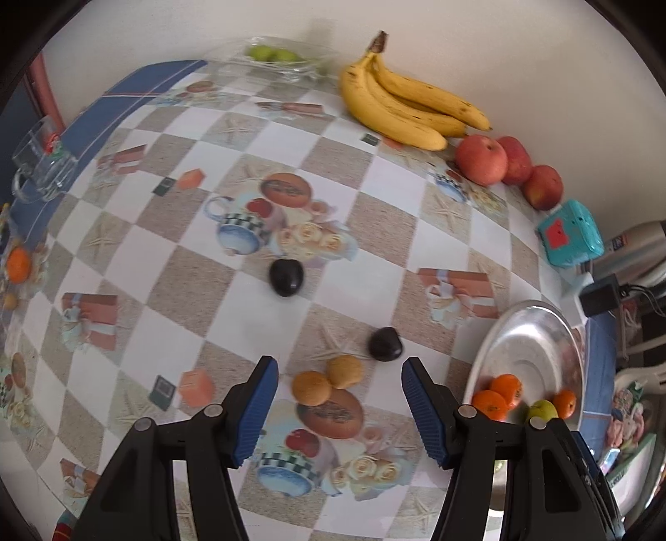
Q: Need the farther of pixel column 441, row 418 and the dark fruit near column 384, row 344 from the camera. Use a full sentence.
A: Of pixel column 441, row 418 and the dark fruit near column 384, row 344, the one farther from the camera is the dark fruit near column 384, row 344.
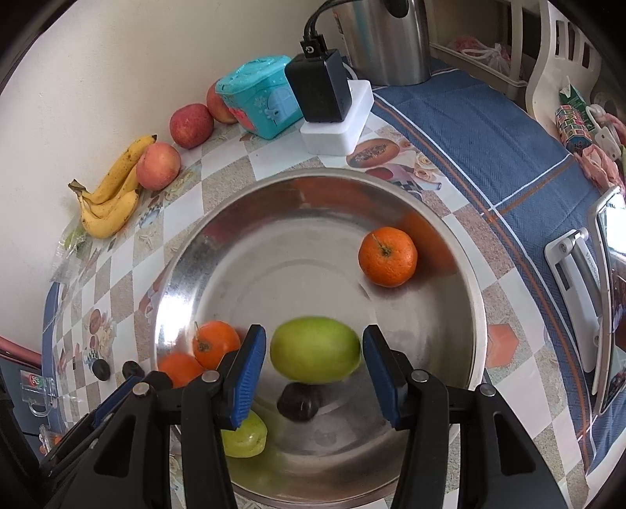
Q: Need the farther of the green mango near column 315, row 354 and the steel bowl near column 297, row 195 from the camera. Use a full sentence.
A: Of the green mango near column 315, row 354 and the steel bowl near column 297, row 195, the one farther from the camera is the steel bowl.
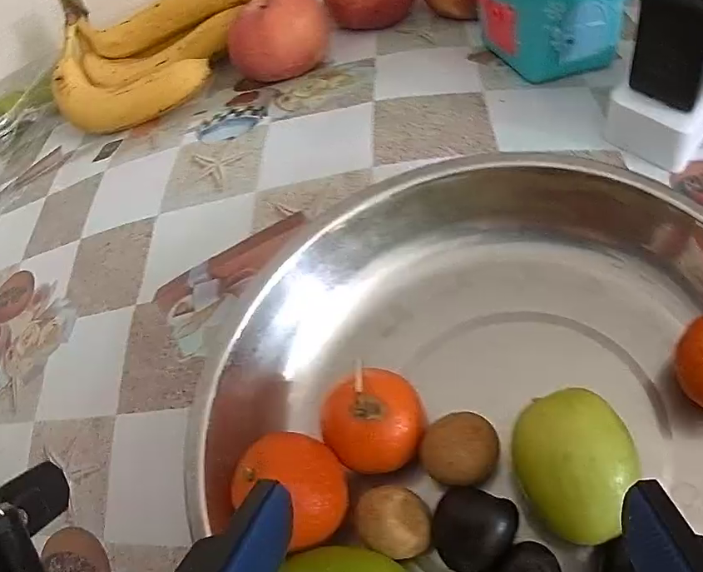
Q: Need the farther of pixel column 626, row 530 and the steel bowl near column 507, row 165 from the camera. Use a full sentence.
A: Of pixel column 626, row 530 and the steel bowl near column 507, row 165, the one farther from the camera is the steel bowl near column 507, row 165.
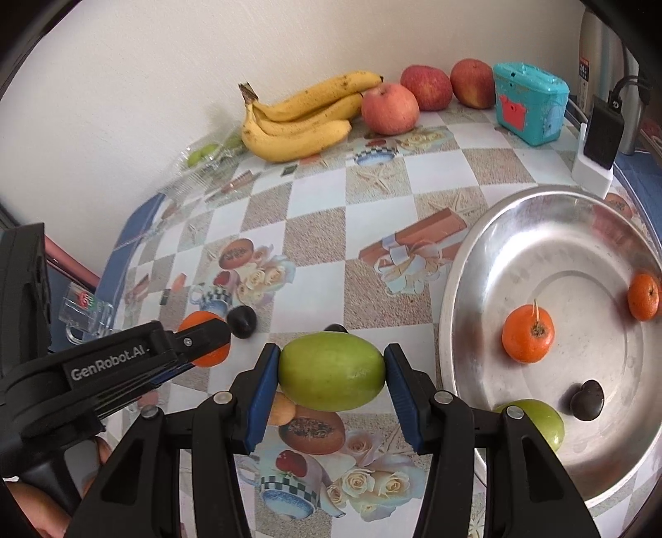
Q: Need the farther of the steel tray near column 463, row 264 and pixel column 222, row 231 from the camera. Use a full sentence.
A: Of the steel tray near column 463, row 264 and pixel column 222, row 231, the one farther from the camera is pixel column 222, row 231.
